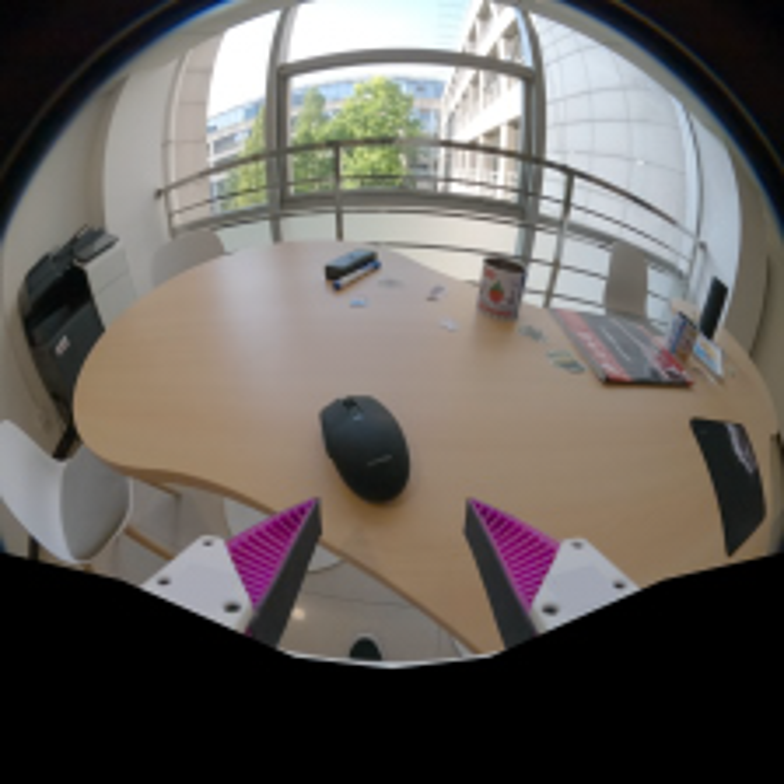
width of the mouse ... 5.8 centimeters.
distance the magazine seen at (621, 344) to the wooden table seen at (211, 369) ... 64.5 centimeters.
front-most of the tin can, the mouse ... The mouse.
